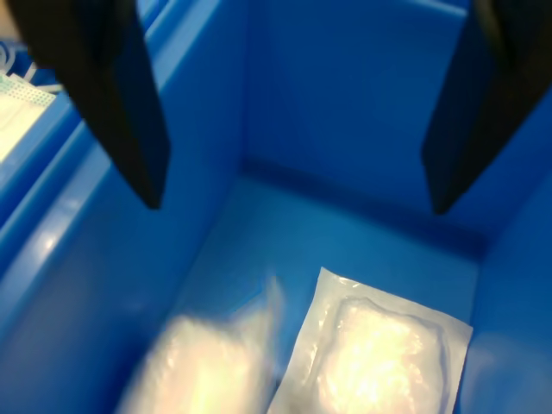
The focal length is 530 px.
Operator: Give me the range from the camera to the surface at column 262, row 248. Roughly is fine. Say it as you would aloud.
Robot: Twenty-six centimetres
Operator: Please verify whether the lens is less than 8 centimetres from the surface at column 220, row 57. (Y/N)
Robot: N
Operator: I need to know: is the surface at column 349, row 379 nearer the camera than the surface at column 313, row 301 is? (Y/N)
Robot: Y
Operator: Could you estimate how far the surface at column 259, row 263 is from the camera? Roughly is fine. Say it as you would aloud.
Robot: Twenty-six centimetres
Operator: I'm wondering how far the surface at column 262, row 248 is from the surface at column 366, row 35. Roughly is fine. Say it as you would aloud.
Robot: Eleven centimetres
